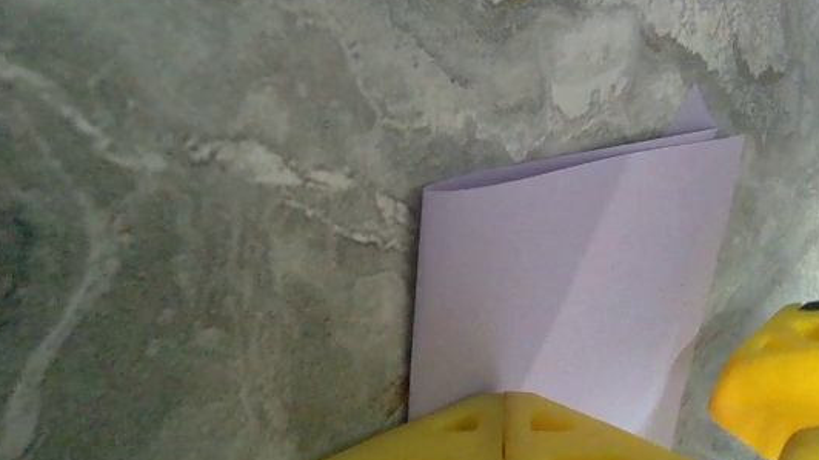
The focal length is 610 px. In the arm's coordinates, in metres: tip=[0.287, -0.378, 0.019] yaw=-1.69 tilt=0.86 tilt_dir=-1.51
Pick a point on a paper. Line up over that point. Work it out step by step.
Paper: at (567, 268)
Spot straight below the gripper: (485, 419)
Error right in the picture ≈ 0.019 m
Error up in the picture ≈ 0.020 m
Picture right, in the arm's axes = (cos(yaw), sin(yaw)) = (cos(-1.69), sin(-1.69)) = (-0.119, -0.993)
Picture up, in the arm's axes = (-sin(yaw), cos(yaw)) = (0.993, -0.119)
Move = error right * picture right + error up * picture up = 0.019 * (-0.119, -0.993) + 0.020 * (0.993, -0.119) = (0.018, -0.021) m
Goal = tip + move = (0.287, -0.378) + (0.018, -0.021) = (0.305, -0.399) m
Length of the move = sqrt(0.018^2 + (-0.021)^2) = 0.028 m
Lined up already (within 0.02 m)? 0.028 >= 0.02, so no
